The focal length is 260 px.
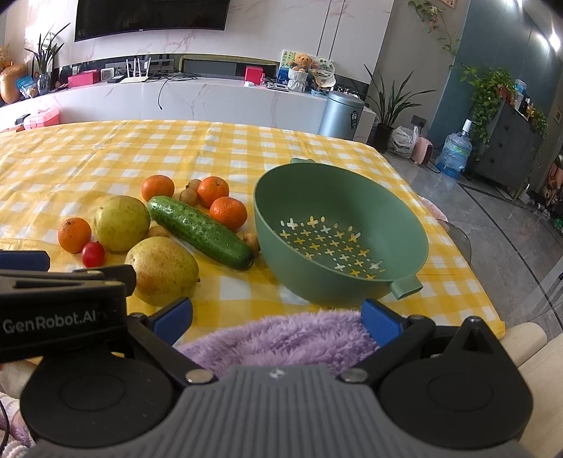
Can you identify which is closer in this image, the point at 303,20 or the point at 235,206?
the point at 235,206

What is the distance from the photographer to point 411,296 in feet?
0.970

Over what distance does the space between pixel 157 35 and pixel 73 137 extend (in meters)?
1.544

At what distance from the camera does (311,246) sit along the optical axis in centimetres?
33.2

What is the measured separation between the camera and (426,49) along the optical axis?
1554 mm

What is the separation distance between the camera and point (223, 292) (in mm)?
251

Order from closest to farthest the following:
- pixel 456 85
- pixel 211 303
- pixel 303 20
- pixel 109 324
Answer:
1. pixel 109 324
2. pixel 211 303
3. pixel 303 20
4. pixel 456 85

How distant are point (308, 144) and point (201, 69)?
5.184ft

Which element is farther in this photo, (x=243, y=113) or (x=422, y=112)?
(x=422, y=112)

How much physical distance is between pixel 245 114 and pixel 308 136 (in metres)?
1.205

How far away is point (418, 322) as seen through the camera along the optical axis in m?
0.082

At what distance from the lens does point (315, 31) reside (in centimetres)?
147.8

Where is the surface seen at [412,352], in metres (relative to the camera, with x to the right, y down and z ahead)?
(0.041, 0.035, 0.068)

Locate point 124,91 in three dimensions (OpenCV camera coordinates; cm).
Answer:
(-104.8, -98.5, 137.0)

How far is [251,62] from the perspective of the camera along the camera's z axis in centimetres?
162.6

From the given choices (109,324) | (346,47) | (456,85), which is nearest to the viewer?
(109,324)

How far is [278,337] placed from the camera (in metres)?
0.113

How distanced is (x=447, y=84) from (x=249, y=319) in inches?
103.41

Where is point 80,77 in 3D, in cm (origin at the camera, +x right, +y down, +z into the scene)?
(-152.4, -122.1, 130.5)

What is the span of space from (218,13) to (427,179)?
1.954 metres

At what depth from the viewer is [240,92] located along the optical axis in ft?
5.072

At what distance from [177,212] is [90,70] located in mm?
2197

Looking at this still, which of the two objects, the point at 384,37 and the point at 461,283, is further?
the point at 384,37
